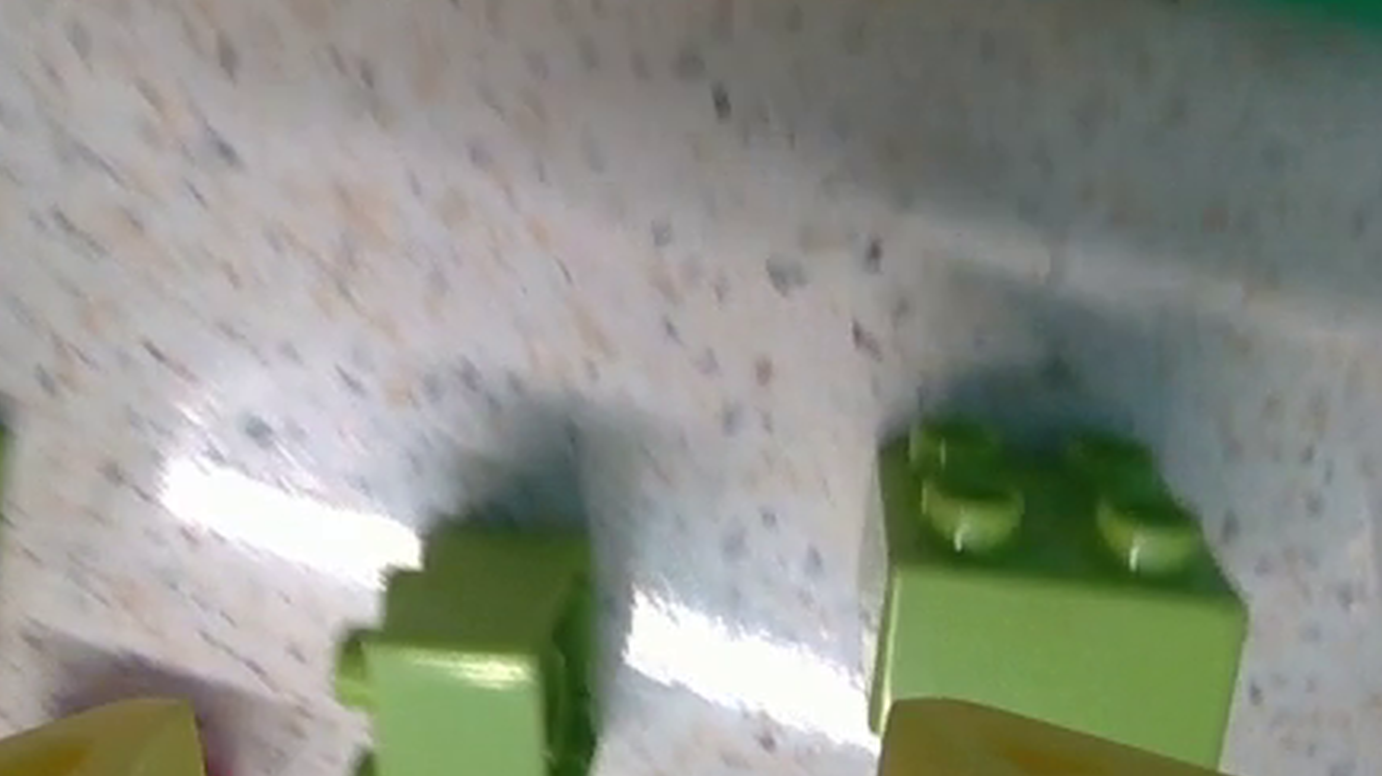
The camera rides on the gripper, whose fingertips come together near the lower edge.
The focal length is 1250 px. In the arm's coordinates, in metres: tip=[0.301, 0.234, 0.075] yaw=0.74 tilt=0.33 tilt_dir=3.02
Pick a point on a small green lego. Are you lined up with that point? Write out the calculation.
Small green lego: pixel (473, 720)
Spot straight below the gripper: (646, 471)
Error right in the image: about -0.014 m
Error up in the image: about -0.017 m
Image right, in the arm's axes = (cos(yaw), sin(yaw)) = (cos(0.74), sin(0.74)) = (0.738, 0.674)
Image up, in the arm's axes = (-sin(yaw), cos(yaw)) = (-0.674, 0.738)
Move = error right * image right + error up * image up = -0.014 * (0.738, 0.674) + (-0.017) * (-0.674, 0.738) = (0.001, -0.022) m
Goal = tip + move = (0.301, 0.234) + (0.001, -0.022) = (0.302, 0.212) m
Length of the move = sqrt(0.001^2 + (-0.022)^2) = 0.022 m
Lined up (within 0.02 m)? 0.022 >= 0.02, so no
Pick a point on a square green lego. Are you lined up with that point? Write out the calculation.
Square green lego: pixel (1051, 592)
Spot straight below the gripper: (646, 471)
Error right in the image: about 0.041 m
Error up in the image: about 0.003 m
Image right, in the arm's axes = (cos(yaw), sin(yaw)) = (cos(0.74), sin(0.74)) = (0.738, 0.674)
Image up, in the arm's axes = (-sin(yaw), cos(yaw)) = (-0.674, 0.738)
Move = error right * image right + error up * image up = 0.041 * (0.738, 0.674) + 0.003 * (-0.674, 0.738) = (0.028, 0.030) m
Goal = tip + move = (0.301, 0.234) + (0.028, 0.030) = (0.329, 0.264) m
Length of the move = sqrt(0.028^2 + 0.030^2) = 0.041 m
Lined up (within 0.02 m)? 0.041 >= 0.02, so no
